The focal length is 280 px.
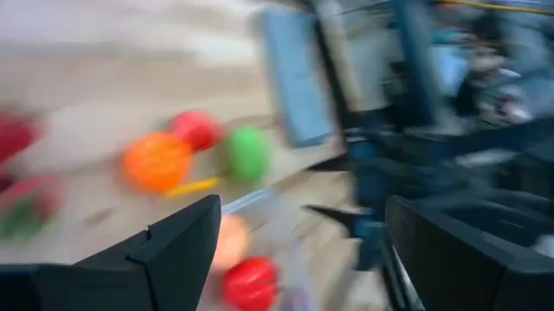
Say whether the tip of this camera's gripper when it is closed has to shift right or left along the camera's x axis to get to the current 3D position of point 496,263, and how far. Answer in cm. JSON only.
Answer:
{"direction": "right", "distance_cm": 3.6}

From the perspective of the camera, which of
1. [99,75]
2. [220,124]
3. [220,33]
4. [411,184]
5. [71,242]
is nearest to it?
[71,242]

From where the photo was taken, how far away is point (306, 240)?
438 mm

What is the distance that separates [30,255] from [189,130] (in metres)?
0.150

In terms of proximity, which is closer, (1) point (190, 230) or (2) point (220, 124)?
(1) point (190, 230)

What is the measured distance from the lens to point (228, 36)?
39.1 centimetres

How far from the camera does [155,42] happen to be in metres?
0.299

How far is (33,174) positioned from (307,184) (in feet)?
1.162

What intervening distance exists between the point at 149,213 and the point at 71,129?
0.314 feet

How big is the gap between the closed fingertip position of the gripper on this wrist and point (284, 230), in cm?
30.3

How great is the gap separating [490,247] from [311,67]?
511 mm

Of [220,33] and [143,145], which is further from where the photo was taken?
[220,33]

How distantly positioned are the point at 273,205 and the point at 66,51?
0.283 m

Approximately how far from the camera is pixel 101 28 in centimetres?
25.8

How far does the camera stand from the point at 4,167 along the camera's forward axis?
0.181 metres

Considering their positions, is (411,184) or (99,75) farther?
(411,184)

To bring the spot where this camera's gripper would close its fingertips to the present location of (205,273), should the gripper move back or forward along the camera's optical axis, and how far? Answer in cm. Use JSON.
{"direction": "back", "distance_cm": 1.9}

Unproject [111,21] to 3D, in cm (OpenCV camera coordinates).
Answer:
(-16.2, -13.2, 26.7)

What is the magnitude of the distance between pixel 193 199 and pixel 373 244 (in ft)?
0.652

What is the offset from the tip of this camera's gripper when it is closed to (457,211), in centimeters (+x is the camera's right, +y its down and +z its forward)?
(12.7, 2.2, 10.5)

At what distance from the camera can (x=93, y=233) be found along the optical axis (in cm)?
22.2

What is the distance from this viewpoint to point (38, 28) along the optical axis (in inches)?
8.70

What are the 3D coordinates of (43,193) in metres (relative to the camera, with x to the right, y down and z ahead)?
(-0.152, 0.023, 0.179)

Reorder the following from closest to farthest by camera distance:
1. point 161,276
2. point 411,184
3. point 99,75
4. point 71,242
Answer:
point 161,276 < point 71,242 < point 99,75 < point 411,184

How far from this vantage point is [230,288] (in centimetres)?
27.7

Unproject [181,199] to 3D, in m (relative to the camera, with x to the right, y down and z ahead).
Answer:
(-0.101, 0.042, 0.287)

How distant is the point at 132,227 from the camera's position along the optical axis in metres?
0.246
